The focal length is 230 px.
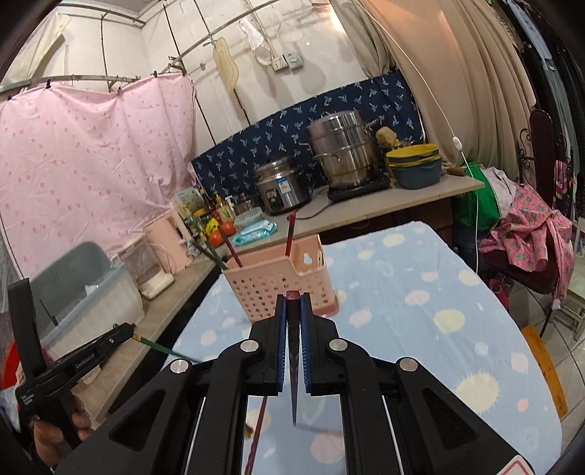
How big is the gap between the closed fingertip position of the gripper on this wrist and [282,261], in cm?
25.0

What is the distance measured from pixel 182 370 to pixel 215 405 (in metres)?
0.020

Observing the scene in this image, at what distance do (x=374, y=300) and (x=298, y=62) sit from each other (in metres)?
1.391

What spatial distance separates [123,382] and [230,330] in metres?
0.313

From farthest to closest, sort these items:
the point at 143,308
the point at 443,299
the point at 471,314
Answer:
1. the point at 143,308
2. the point at 443,299
3. the point at 471,314

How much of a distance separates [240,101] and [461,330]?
1.578 metres

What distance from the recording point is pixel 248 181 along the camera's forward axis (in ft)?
4.603

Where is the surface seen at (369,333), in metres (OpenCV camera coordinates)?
(0.125, 0.144, 0.340)

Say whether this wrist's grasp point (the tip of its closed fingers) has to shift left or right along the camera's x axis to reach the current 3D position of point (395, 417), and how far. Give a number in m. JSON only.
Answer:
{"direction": "right", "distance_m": 0.033}

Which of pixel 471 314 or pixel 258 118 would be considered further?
pixel 258 118

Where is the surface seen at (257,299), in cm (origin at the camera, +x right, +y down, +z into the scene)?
(-6.8, 10.3, 41.9)

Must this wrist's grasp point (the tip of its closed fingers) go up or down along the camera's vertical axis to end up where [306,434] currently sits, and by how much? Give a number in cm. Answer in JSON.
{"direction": "down", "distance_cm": 20.9}

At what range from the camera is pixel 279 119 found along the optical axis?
116.3 centimetres

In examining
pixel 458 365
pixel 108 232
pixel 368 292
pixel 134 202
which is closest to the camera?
pixel 458 365

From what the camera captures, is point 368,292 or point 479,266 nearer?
point 368,292

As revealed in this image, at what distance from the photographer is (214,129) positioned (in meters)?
1.345

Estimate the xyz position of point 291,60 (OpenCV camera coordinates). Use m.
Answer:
(-0.017, -1.134, 1.044)

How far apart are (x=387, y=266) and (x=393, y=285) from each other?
71mm

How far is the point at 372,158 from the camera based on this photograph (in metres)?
0.901

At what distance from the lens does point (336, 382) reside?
0.209 ft

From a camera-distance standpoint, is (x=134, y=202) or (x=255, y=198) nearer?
(x=134, y=202)

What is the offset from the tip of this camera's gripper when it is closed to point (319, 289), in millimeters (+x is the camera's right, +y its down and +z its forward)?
(46, 43, 275)

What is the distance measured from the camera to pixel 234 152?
130.5 cm

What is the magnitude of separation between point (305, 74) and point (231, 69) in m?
0.459

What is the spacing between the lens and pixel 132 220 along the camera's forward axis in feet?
2.891

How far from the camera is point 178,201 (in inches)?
48.98

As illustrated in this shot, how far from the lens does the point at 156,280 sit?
74.6 centimetres
